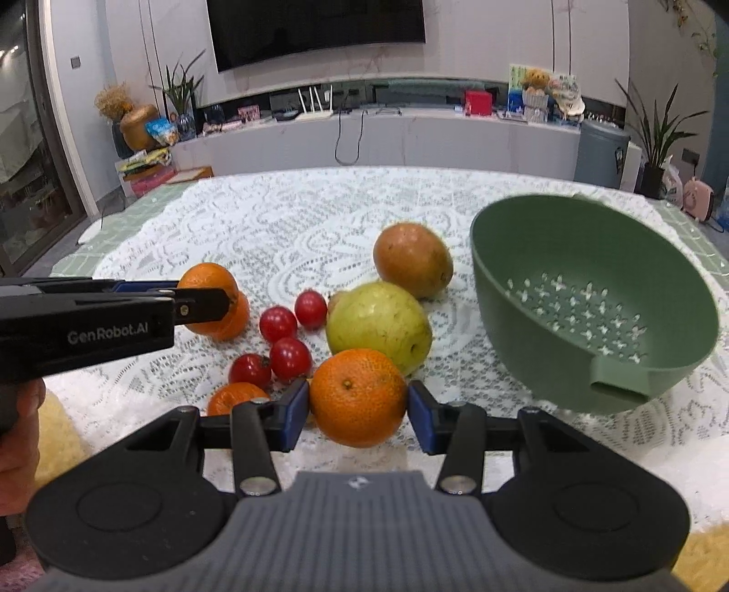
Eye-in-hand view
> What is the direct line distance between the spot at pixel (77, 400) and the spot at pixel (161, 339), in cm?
About 24.0 cm
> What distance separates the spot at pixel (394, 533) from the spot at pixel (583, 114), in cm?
About 208.4 cm
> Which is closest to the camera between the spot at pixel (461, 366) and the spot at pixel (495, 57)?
The spot at pixel (461, 366)
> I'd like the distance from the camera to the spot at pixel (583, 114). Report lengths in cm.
About 134.2 cm
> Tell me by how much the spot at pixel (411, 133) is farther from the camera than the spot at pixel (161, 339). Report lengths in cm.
About 141.6 cm
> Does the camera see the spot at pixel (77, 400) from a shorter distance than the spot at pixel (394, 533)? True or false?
False
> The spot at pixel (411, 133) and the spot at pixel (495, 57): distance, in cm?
About 67.9 cm
